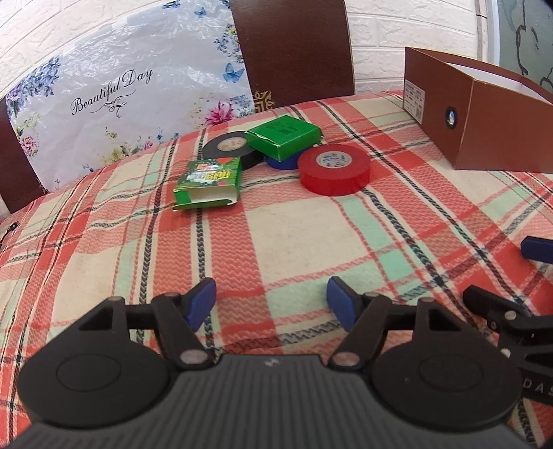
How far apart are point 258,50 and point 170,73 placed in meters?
0.15

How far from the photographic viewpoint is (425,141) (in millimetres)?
268

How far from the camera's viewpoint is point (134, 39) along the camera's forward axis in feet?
0.95

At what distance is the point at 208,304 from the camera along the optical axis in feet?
0.42

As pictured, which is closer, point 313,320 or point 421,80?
point 313,320

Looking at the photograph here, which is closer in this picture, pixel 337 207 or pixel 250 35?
pixel 337 207

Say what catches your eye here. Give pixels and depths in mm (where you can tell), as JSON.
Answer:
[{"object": "open brown cardboard box", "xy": [501, 121]}, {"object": "open printed green box", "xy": [208, 182], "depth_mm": 226}, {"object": "plaid tablecloth", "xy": [294, 221], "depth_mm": 201}, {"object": "black tape roll", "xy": [231, 149], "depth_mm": 282}, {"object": "plain green box", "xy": [284, 136], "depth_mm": 245}, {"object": "red tape roll", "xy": [334, 170], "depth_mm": 220}]

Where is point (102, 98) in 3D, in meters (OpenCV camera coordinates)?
(-0.282, -0.209, 0.332)

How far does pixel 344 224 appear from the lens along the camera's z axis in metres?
0.19

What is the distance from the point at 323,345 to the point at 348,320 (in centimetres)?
2.8

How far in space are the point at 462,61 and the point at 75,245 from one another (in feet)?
1.92

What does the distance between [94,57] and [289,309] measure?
461 millimetres

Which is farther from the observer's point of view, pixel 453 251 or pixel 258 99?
pixel 258 99

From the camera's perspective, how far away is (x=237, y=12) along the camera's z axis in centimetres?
30.9

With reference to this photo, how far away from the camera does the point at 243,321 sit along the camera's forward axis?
14.2 cm

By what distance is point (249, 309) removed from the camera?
148mm

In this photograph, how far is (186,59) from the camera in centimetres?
33.8

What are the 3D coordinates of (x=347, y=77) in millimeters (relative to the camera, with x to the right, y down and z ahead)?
(146, -272, 412)
